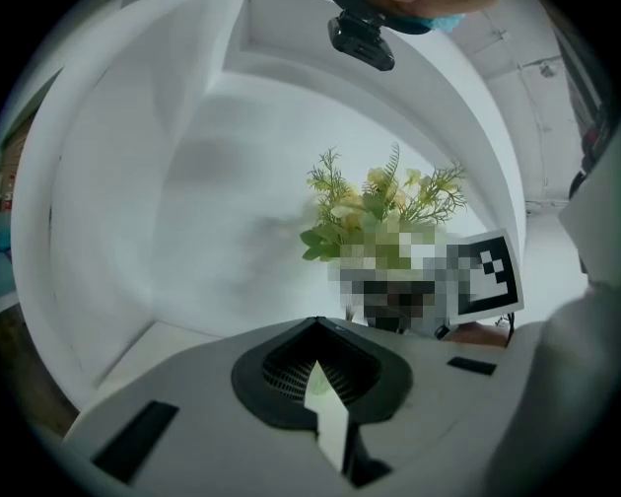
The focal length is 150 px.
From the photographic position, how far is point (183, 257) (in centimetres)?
23.1

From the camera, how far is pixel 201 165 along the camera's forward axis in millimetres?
213

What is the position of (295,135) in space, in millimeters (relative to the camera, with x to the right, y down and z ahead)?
(-30, -219, 247)

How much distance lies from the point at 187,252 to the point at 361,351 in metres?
0.307

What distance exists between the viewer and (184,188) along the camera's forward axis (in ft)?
0.697

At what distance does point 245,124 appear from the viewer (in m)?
0.220

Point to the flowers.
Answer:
(380, 218)

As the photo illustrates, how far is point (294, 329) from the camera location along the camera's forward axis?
0.280 feet

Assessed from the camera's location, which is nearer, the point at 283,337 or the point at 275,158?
the point at 283,337

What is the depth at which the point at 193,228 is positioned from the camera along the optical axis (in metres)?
0.229

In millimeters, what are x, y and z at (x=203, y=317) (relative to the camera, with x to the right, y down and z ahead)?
(-223, 143, 256)

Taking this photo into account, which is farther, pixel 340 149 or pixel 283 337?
pixel 340 149

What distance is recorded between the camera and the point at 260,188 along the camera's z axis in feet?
0.816

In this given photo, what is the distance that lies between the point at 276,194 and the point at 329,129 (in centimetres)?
18.2

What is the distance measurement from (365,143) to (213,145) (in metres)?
0.314

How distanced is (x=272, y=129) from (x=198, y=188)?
0.175m

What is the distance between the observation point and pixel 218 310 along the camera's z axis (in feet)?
0.858
